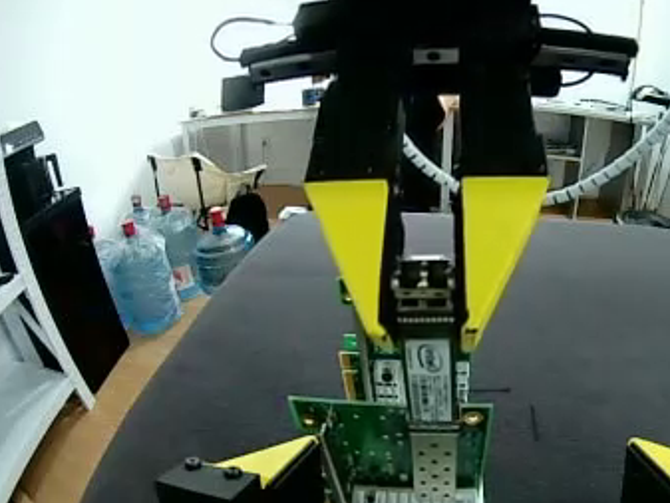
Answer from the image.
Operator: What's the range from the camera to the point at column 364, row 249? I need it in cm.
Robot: 11
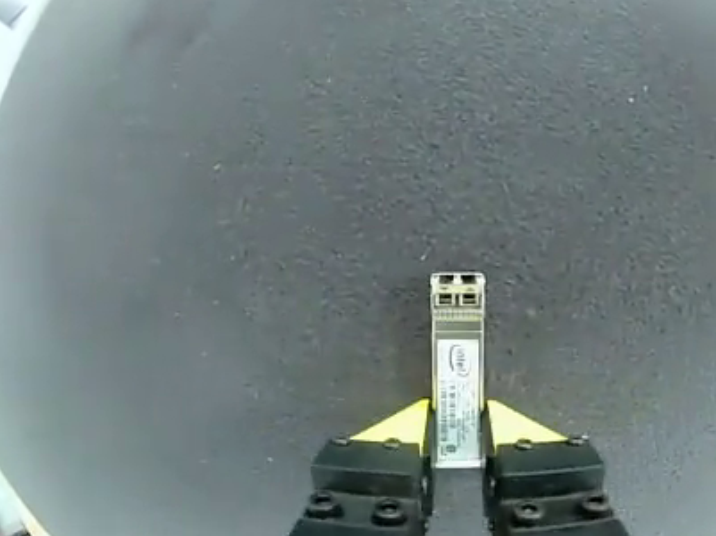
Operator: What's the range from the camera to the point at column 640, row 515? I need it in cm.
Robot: 8
